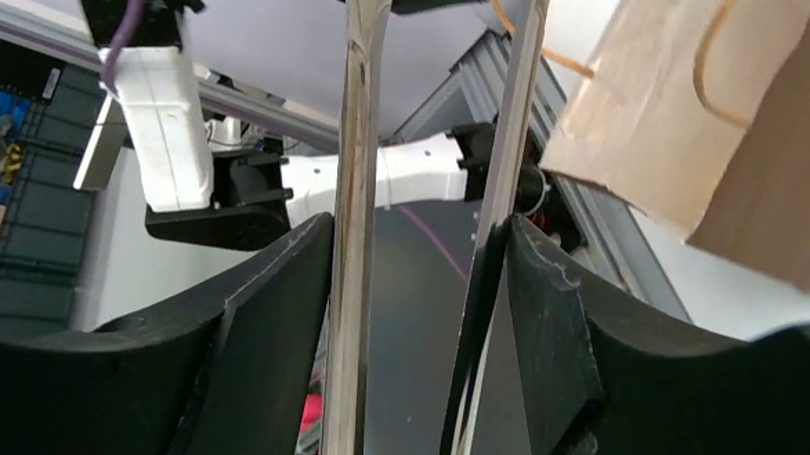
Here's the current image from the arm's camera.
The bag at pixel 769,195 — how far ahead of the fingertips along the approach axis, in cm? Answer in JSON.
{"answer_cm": 9.5}
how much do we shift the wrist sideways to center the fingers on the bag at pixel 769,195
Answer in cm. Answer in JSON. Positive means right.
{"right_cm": 18.7}
